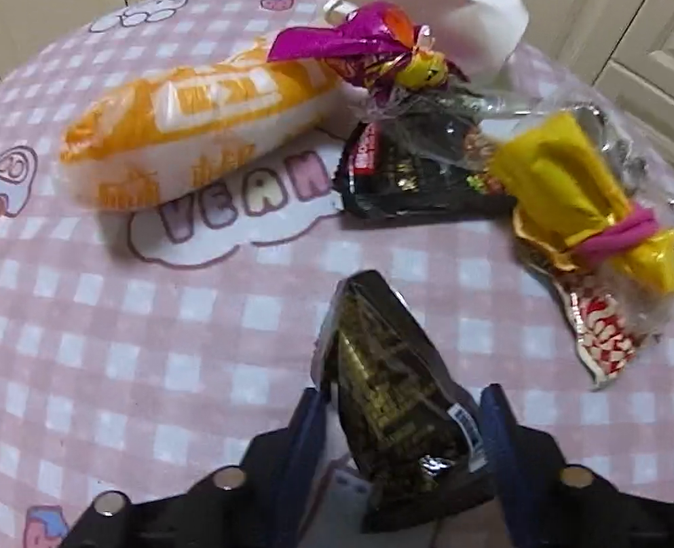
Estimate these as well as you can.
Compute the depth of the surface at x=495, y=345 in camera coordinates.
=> Looks like 13 centimeters.
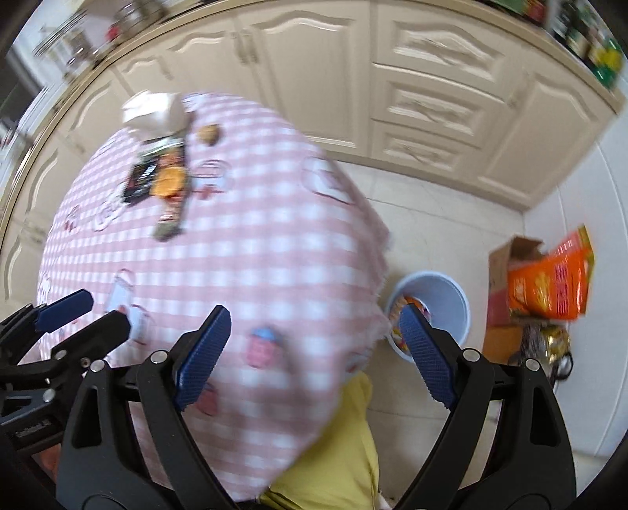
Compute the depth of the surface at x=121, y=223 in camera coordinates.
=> Looks like 21 centimeters.
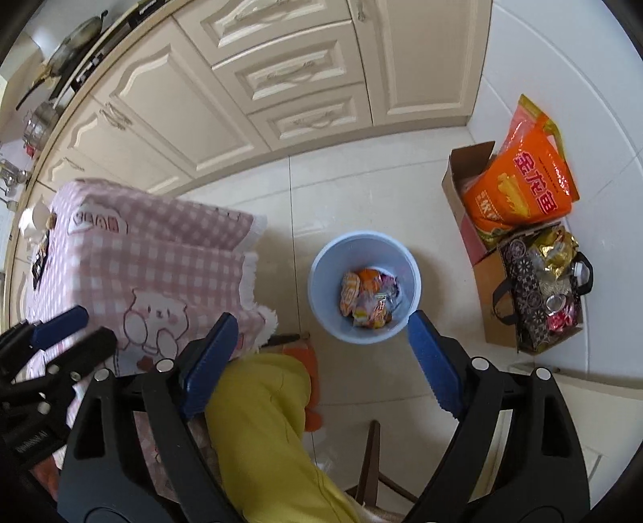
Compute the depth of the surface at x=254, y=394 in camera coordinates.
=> Looks like 31 centimeters.
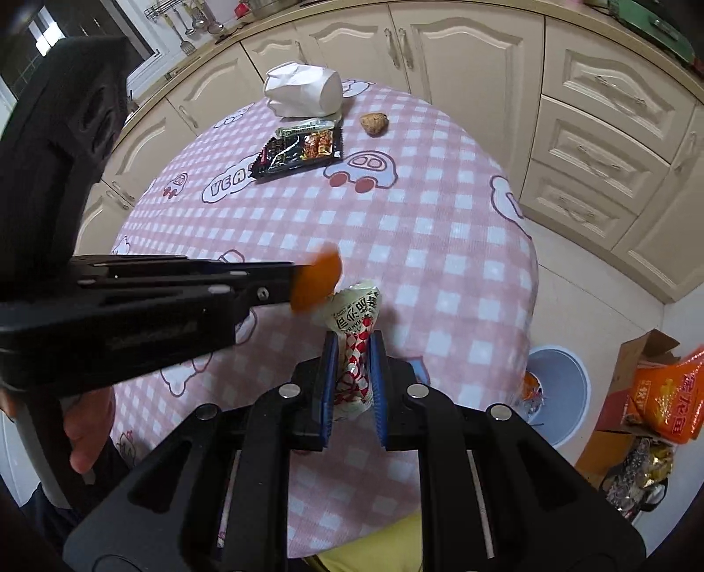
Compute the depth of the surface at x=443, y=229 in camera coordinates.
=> Looks like 17 centimeters.
